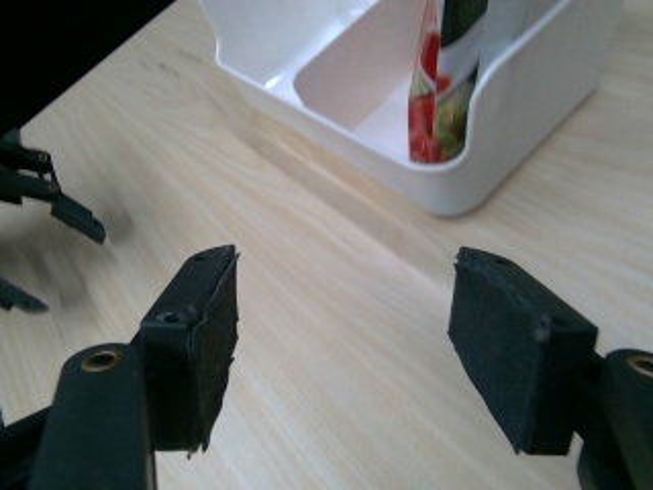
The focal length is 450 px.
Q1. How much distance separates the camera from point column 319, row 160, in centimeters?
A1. 30.0 cm.

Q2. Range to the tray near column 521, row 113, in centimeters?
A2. 19.8 cm.

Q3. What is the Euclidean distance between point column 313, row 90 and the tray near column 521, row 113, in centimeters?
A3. 11.7 cm.

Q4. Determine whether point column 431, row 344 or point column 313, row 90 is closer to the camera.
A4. Point column 431, row 344.

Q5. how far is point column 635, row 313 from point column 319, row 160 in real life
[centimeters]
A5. 19.2 cm.

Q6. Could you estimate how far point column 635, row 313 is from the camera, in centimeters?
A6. 18.9 cm.

